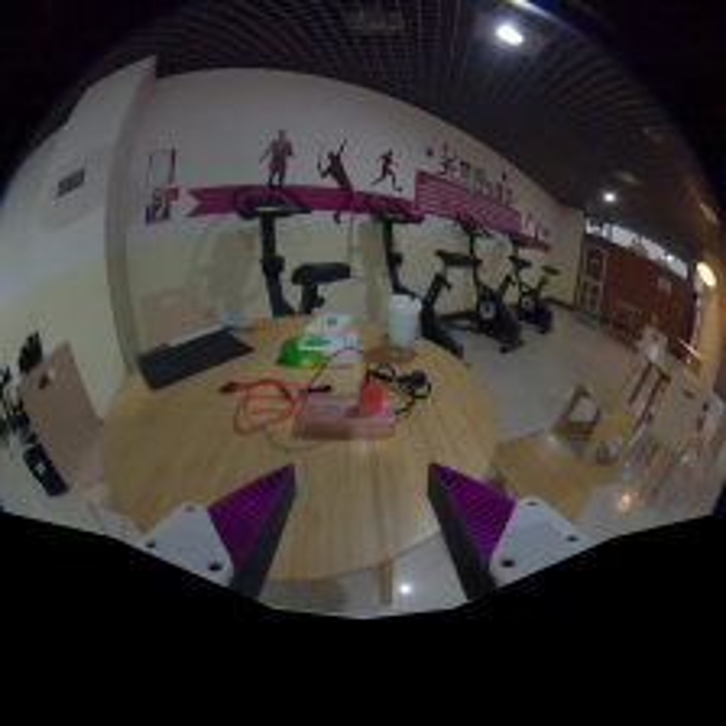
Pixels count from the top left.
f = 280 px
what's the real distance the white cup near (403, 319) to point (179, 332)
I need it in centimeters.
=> 128.0 centimetres
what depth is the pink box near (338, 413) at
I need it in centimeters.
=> 46.7 centimetres
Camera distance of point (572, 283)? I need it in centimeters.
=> 540.8 centimetres
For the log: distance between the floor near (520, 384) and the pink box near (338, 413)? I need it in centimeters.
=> 233.5 centimetres
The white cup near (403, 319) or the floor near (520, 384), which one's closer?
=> the white cup
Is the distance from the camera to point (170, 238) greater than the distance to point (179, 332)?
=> yep
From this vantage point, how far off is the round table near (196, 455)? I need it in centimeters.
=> 37.7 centimetres
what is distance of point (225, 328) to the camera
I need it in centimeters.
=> 83.4 centimetres
